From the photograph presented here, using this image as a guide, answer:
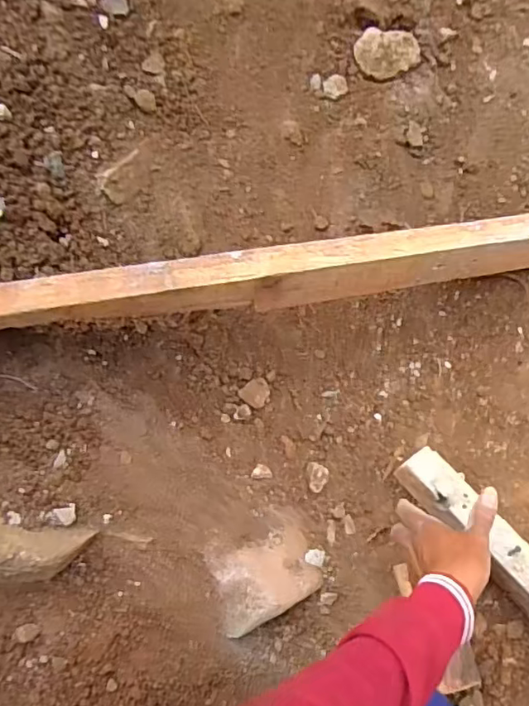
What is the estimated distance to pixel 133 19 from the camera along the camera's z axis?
698 mm

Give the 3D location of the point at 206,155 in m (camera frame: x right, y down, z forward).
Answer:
(-0.060, -0.209, 0.676)

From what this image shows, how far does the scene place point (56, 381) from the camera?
22.52 inches

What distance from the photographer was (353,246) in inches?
23.47

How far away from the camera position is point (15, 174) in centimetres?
60.2

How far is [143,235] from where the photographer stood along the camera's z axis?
624 millimetres

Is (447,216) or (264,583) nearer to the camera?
(264,583)

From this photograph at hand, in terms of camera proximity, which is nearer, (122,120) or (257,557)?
(257,557)

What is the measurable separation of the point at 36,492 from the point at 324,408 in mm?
323

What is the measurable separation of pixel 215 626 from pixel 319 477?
0.20 m

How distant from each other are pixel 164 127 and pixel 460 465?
0.51m

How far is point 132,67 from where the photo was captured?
68.2cm

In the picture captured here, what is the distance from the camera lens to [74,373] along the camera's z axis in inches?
22.73

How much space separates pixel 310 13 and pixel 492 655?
76.1cm

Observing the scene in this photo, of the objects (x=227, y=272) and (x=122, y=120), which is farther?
(x=122, y=120)

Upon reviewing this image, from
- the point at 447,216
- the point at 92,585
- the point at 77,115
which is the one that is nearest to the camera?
the point at 92,585

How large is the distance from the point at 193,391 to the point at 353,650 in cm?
33.4

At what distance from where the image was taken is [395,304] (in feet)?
2.35

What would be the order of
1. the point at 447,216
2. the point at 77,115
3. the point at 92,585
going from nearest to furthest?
the point at 92,585, the point at 77,115, the point at 447,216

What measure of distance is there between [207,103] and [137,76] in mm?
76

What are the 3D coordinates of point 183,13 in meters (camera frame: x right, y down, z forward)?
(-0.085, -0.366, 0.711)

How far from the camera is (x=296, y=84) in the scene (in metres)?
0.70

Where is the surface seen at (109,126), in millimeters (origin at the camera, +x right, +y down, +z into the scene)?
(-155, -223, 643)
